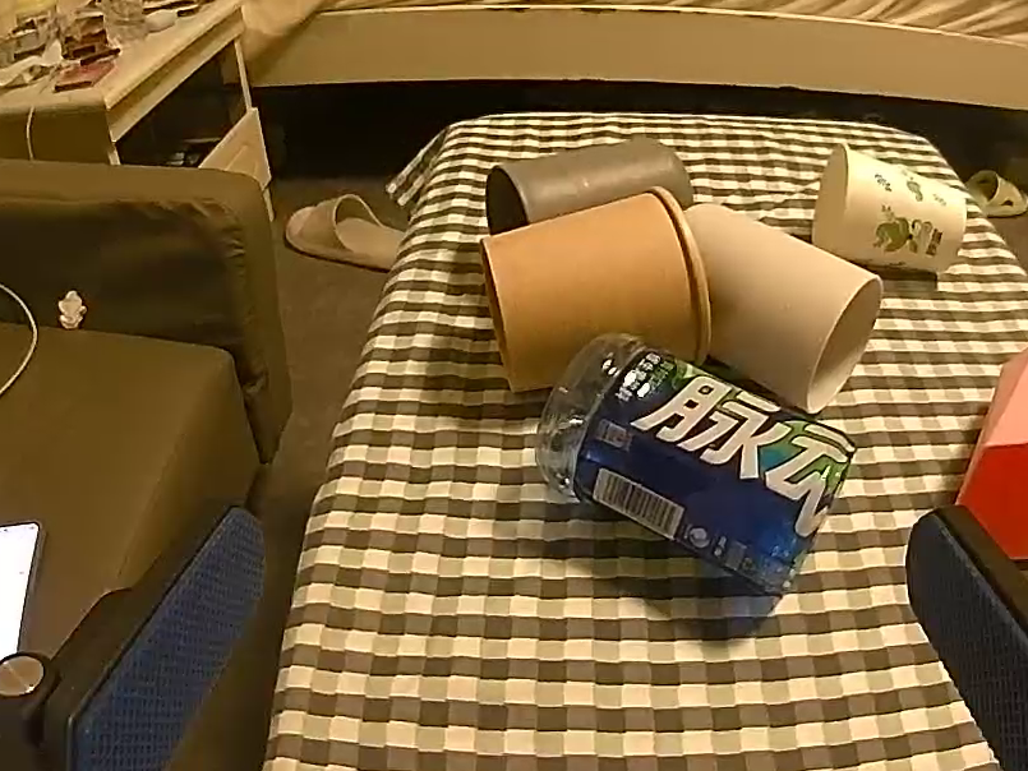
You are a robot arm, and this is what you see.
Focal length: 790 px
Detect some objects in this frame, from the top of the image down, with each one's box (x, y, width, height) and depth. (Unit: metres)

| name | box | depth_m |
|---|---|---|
| white paper cup | [812, 147, 155, 126] | 0.409 |
| brown paper cup | [481, 189, 229, 203] | 0.327 |
| white slipper | [285, 193, 119, 78] | 1.328 |
| white paper cup | [686, 204, 196, 210] | 0.325 |

